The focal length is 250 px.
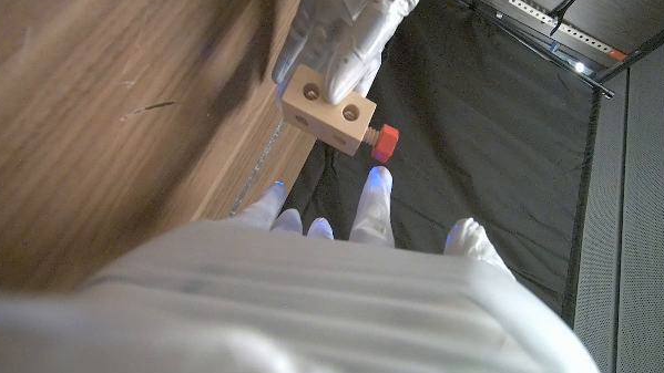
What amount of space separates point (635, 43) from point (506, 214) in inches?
76.39

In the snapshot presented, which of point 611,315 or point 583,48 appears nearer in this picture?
point 611,315

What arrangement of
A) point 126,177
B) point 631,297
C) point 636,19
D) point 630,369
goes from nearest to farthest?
point 126,177
point 630,369
point 631,297
point 636,19

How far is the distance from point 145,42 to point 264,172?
26.0cm

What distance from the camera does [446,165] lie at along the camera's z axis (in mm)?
701

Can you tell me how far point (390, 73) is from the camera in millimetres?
771

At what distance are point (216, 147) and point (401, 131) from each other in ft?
1.891

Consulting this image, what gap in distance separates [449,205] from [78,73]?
0.709 meters

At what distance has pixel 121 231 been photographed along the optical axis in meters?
0.180

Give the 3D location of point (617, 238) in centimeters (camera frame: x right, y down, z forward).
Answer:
(147.9, 24.9, 118.6)

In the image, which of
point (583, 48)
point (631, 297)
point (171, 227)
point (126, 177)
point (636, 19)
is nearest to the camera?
point (126, 177)

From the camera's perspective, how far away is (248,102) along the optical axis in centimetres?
27.0

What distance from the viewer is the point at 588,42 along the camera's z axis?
1.659 m

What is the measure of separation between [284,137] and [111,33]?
0.974 ft

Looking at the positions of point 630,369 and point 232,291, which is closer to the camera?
point 232,291

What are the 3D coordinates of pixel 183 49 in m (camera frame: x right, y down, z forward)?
(-0.095, -0.082, 0.169)

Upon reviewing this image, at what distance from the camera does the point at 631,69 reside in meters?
1.573

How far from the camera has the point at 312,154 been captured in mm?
661

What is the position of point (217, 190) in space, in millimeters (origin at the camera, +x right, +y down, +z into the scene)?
(-128, 5, 285)

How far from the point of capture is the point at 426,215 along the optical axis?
650mm

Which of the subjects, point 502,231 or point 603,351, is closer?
point 502,231

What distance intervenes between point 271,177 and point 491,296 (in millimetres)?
418

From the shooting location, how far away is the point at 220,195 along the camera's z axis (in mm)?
293
